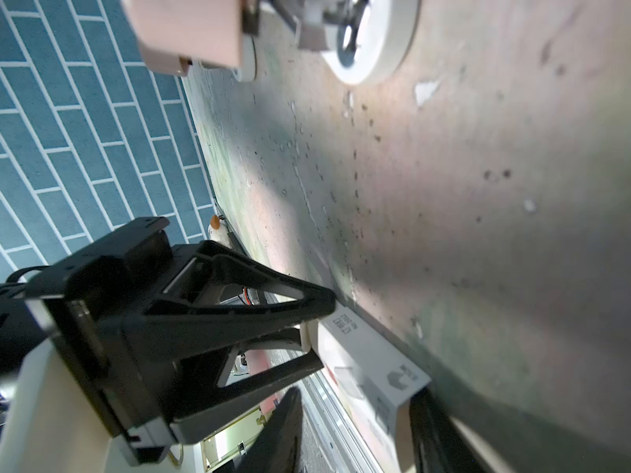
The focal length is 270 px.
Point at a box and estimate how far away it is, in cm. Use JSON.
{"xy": [374, 377], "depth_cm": 9.0}
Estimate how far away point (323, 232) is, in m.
0.129
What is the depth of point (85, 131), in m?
0.506
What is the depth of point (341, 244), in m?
0.115
